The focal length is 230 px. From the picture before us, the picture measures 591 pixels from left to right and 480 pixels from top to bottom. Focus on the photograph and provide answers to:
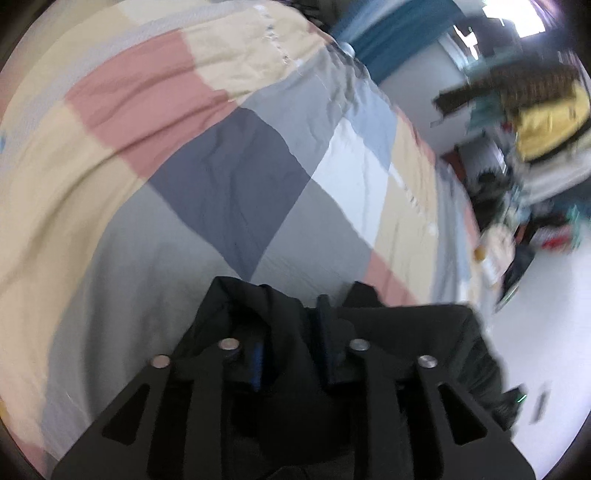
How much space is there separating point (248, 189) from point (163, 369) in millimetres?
241

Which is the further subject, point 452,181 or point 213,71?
point 452,181

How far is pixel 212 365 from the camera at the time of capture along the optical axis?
6.9 cm

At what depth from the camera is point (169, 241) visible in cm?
20.8

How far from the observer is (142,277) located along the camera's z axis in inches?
7.13

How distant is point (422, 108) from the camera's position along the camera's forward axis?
1.559 m

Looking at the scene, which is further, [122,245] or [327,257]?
[327,257]

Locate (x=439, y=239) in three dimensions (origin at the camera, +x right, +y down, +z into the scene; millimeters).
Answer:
(409, -9, 538)

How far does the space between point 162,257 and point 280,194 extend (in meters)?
0.174

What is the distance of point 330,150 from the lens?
1.225 ft

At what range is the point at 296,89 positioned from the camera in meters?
0.349

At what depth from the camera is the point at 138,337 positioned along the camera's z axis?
165 mm

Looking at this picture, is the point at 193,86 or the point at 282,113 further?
the point at 282,113

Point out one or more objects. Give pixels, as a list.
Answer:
- black jacket (399, 332)

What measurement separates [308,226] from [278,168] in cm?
9.3

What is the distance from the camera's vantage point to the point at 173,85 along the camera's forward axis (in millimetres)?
224

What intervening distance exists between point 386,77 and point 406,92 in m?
0.240

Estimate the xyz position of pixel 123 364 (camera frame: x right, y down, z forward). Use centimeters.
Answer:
(-16.1, 11.6, 14.7)
